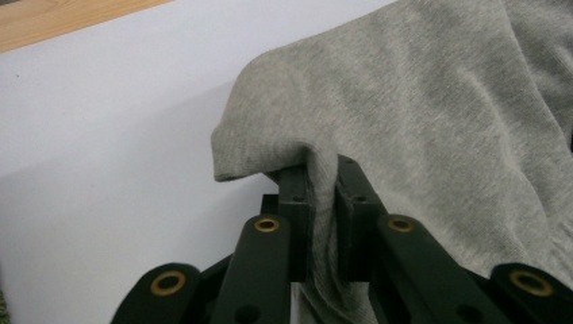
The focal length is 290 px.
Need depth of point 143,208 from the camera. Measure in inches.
around 7.9 in
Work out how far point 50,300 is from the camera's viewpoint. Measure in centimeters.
around 17.2 cm
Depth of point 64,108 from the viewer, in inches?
around 9.0 in
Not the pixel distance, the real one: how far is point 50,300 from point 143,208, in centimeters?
around 7.1 cm
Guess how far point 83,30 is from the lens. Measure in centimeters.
around 26.6 cm
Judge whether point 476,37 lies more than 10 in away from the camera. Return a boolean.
false
